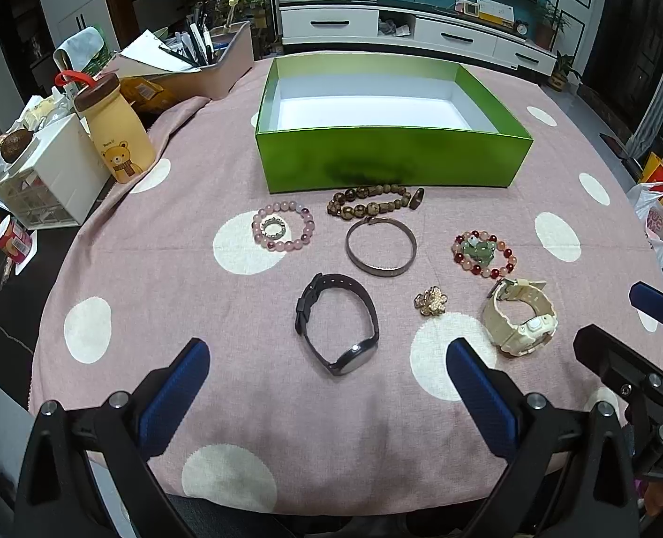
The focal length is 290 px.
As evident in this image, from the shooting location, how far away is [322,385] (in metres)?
0.19

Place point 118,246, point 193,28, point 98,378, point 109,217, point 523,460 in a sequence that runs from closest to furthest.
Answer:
point 523,460 → point 98,378 → point 118,246 → point 109,217 → point 193,28

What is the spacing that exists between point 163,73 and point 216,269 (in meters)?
0.33

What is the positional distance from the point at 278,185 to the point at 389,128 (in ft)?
0.39

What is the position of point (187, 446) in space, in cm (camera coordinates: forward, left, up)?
(16.3, 10.5, -13.3)

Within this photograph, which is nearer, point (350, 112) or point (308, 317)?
point (308, 317)

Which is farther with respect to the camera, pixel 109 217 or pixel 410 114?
pixel 410 114

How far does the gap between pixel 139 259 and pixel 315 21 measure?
183.3 centimetres

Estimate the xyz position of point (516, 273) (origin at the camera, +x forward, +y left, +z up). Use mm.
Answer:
(233, -176, -6)

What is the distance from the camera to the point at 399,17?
1304 mm

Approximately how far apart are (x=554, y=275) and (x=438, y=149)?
0.18 meters

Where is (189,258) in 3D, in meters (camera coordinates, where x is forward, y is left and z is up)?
(0.242, 0.130, 0.009)

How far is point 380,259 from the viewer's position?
24.2 centimetres

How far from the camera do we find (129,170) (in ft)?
0.94

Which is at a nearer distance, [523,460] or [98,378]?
[523,460]

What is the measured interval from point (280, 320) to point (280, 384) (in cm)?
4.9

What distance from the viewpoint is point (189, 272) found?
235 mm

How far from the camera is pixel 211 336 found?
207 millimetres

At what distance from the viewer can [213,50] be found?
350 mm

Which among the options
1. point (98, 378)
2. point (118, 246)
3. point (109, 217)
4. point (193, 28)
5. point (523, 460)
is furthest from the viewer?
point (193, 28)

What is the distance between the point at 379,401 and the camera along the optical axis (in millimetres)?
185

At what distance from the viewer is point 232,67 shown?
0.39 metres

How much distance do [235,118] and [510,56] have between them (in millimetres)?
2178
